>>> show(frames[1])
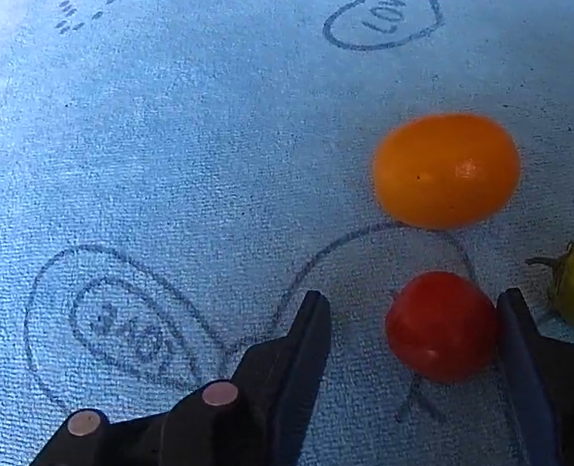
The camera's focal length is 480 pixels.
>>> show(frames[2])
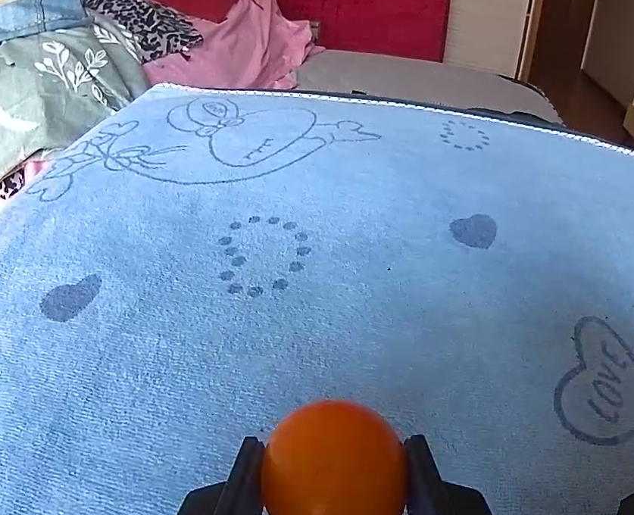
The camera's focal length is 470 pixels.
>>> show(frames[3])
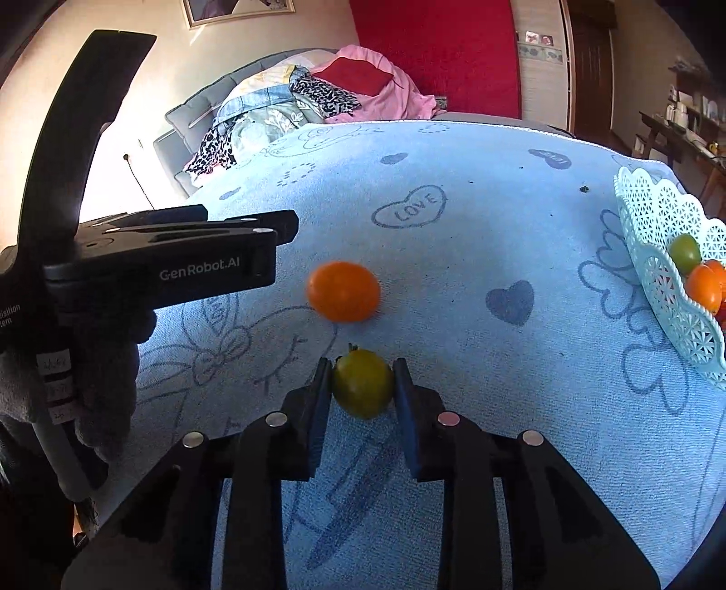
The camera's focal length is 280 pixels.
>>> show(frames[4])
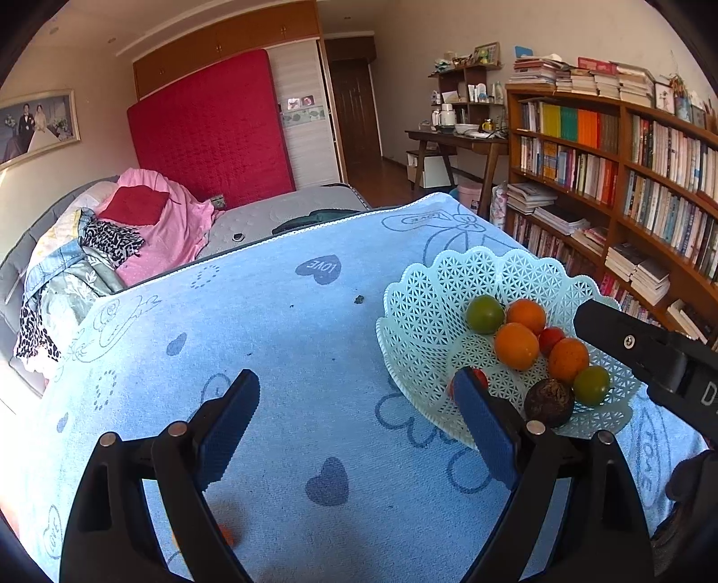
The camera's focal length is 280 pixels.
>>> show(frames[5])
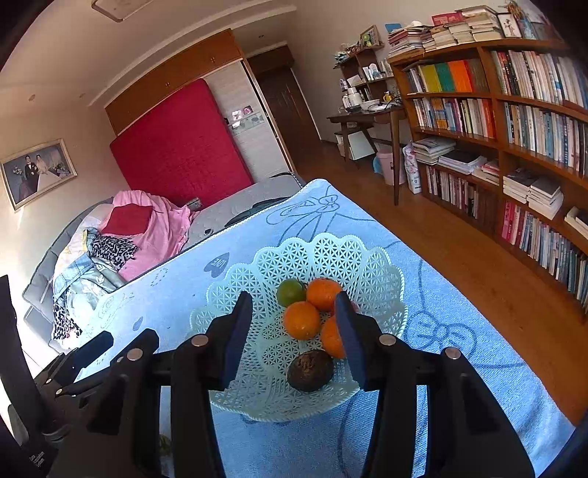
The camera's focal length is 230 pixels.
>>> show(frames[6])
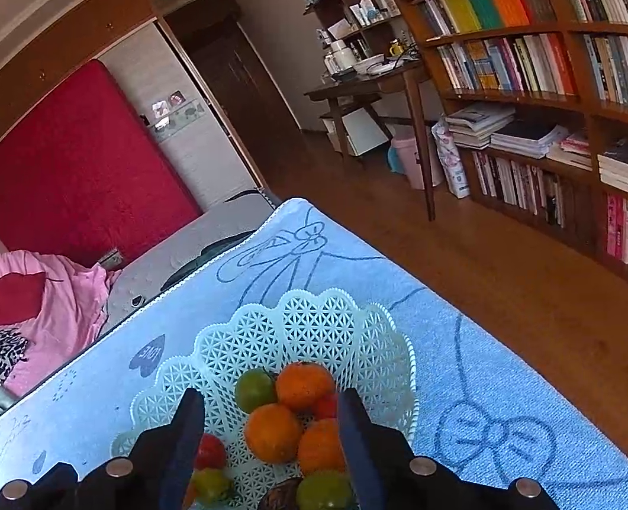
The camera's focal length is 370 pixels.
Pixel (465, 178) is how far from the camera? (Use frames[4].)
Close to 2.312 m.
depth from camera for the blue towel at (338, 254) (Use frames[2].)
Roughly 0.252 m.
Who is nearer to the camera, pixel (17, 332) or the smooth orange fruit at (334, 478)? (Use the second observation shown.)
The smooth orange fruit at (334, 478) is closer to the camera.
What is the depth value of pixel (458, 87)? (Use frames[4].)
1.848 m or so.
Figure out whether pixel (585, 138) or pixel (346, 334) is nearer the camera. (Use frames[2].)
The nearer one is pixel (346, 334).
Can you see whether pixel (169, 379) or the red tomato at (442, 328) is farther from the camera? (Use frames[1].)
My answer is pixel (169, 379).
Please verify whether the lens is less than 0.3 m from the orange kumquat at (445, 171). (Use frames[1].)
yes
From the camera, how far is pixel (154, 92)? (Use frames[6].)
Roughly 2.867 m.
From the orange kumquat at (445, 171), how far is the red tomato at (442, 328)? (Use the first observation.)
Approximately 0.044 m.
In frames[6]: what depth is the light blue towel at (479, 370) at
0.211 m or so.
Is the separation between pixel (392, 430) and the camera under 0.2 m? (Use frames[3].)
yes
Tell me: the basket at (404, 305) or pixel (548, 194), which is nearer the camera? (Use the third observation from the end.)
The basket at (404, 305) is closest.
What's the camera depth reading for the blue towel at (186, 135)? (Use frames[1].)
Somewhere near 0.184 m.
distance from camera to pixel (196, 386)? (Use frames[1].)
I'd estimate 0.132 m.
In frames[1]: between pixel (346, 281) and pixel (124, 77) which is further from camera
Pixel (124, 77) is further away.
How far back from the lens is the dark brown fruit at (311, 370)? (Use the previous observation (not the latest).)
Around 0.157 m.
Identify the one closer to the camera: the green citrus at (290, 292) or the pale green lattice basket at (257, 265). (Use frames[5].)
Going with the green citrus.
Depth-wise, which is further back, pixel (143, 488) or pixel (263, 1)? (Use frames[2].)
Pixel (263, 1) is farther.
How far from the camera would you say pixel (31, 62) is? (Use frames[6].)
The depth is 2.295 m.
